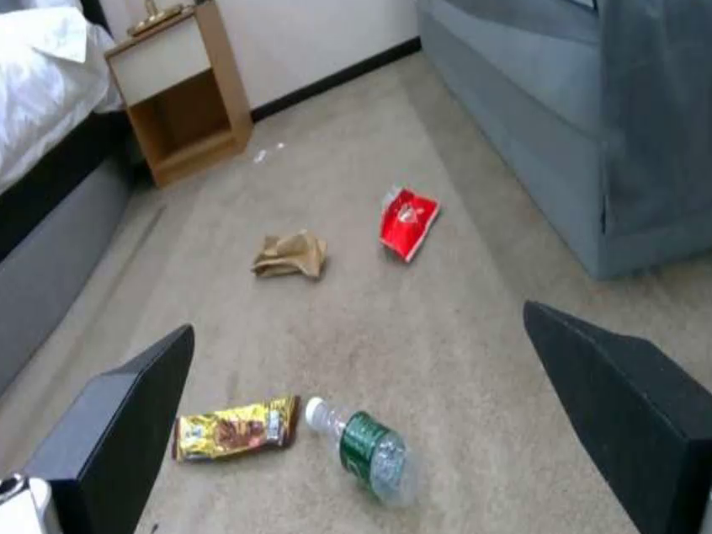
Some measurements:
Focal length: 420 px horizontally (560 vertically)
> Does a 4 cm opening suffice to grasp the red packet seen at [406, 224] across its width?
no
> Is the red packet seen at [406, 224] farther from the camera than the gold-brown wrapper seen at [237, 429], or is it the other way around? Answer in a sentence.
The red packet is the more distant one.
